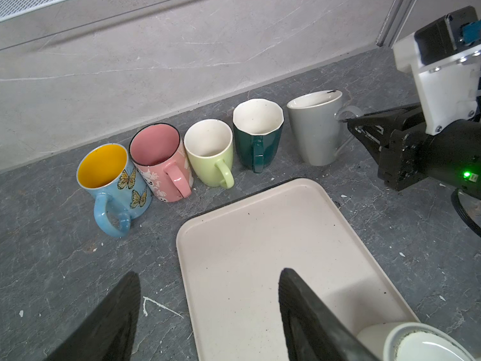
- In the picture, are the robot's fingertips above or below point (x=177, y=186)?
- In the picture, the robot's fingertips are below point (x=177, y=186).
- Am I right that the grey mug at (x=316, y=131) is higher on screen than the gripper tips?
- Yes.
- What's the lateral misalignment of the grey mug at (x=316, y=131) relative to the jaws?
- For the fingers to line up with the grey mug at (x=316, y=131), the hand should shift 16.9 cm right.
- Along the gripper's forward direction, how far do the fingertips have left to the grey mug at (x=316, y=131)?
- Measured along the approach axis, the fingertips are short of the grey mug at (x=316, y=131) by 26.1 cm.
